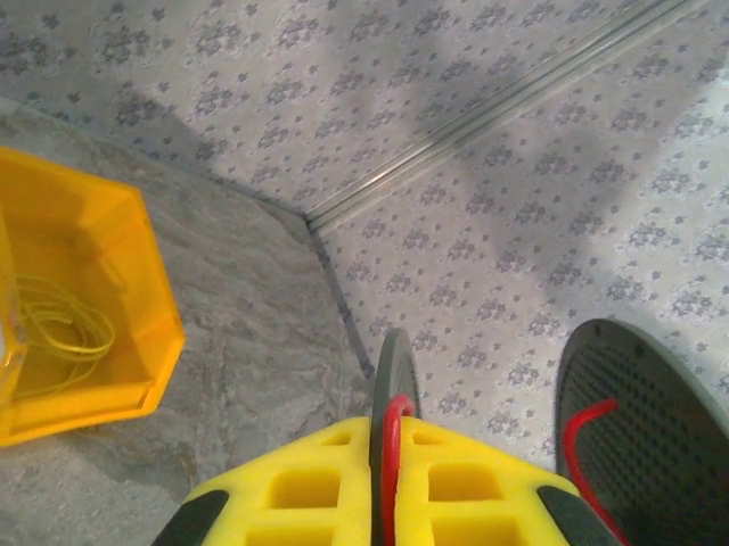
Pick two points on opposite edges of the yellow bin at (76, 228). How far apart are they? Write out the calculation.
True span ≈ 18.3 cm
Edge pixels: (92, 175), (92, 424)
Span in the image = 424 - 175 = 249 px
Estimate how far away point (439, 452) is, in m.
0.073
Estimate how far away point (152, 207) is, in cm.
49.7
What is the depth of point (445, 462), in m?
0.071
